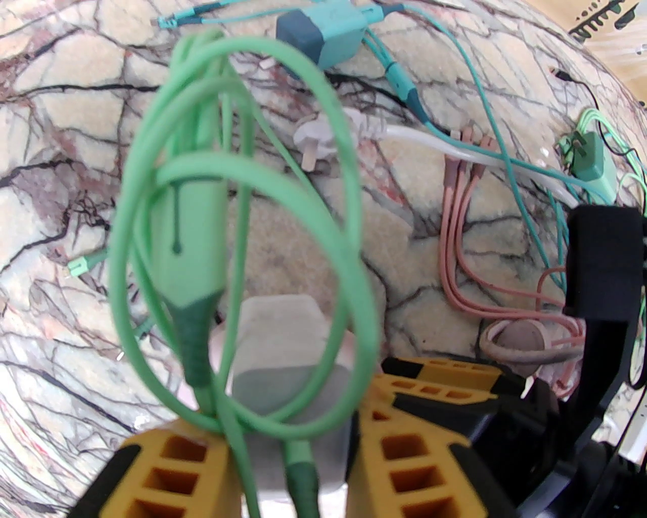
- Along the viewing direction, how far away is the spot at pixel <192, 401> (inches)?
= 6.6
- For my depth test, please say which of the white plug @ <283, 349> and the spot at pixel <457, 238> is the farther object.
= spot at pixel <457, 238>
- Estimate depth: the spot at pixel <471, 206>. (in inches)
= 7.2
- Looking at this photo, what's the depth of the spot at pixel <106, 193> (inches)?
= 6.8
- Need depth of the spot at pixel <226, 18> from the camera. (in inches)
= 7.2
